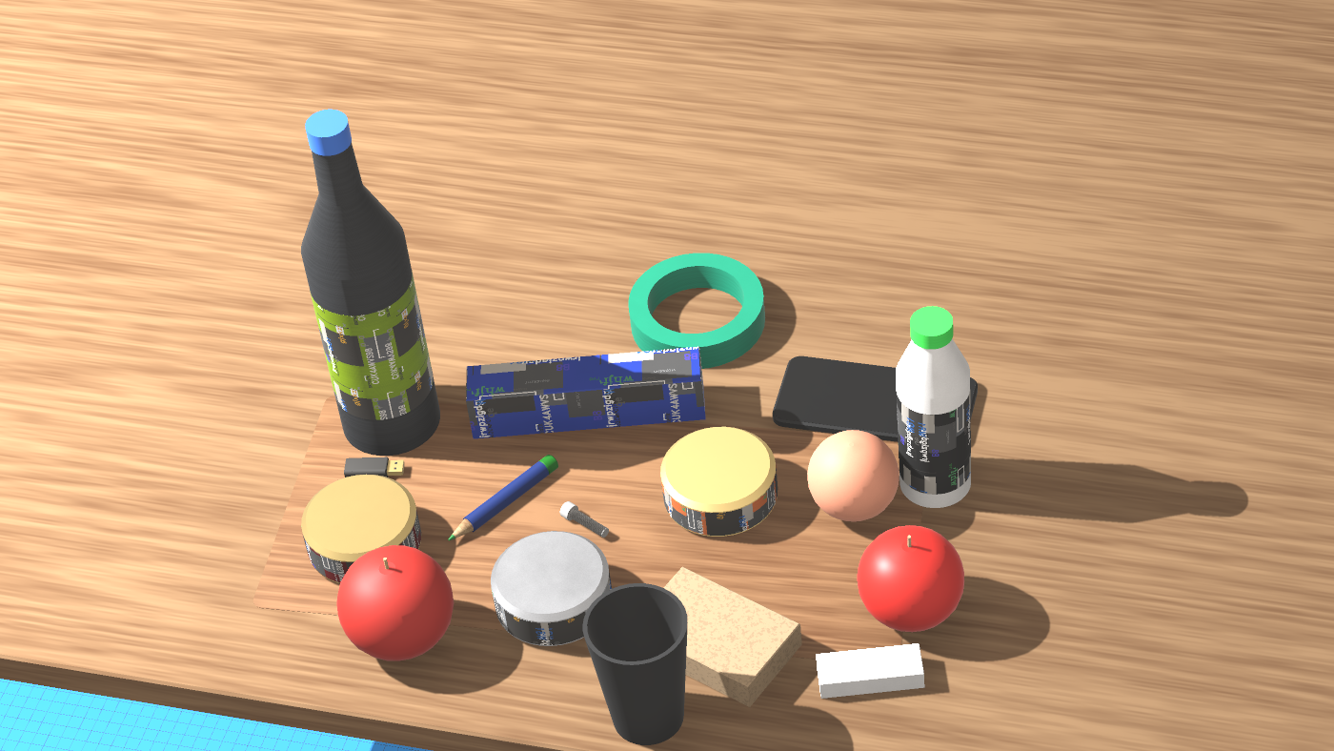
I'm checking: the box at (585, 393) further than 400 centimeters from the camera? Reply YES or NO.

NO

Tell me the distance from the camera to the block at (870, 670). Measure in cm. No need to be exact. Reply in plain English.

199 centimeters.

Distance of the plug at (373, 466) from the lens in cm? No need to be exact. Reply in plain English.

Roughly 218 centimeters from the viewpoint.

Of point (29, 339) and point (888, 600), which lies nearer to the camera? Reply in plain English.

Should be point (888, 600).

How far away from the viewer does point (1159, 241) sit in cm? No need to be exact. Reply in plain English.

The depth is 229 centimeters.

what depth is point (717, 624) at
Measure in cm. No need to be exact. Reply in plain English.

Close to 202 centimeters.

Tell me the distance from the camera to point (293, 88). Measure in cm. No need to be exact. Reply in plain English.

About 252 centimeters.

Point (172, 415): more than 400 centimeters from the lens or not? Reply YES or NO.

NO

